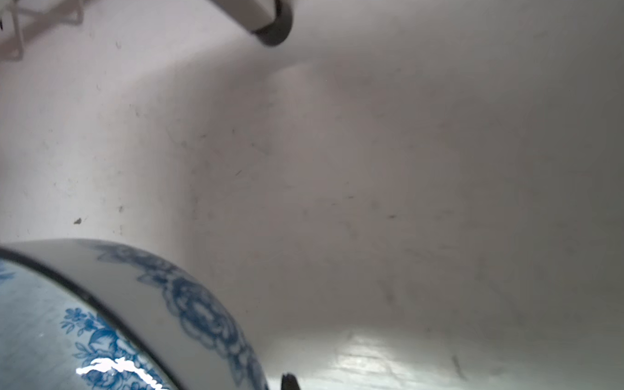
I need to know: is point 53,169 nearer the camera than point 525,211 is? True or false?
false
Camera-wise, point 584,43 or point 280,135, which is closer?
point 584,43
Guess how far point 585,25 is from the lens.
approx. 96 millimetres
If I'm looking through this camera, how far away is the white-blue floral bowl near 65,371?
approx. 102 millimetres
What is the Euclidean distance between the white-blue floral bowl near 65,371 and point 53,169?
approx. 120 millimetres
What's the spatial distance between point 584,43 and point 280,135?
approx. 90 millimetres
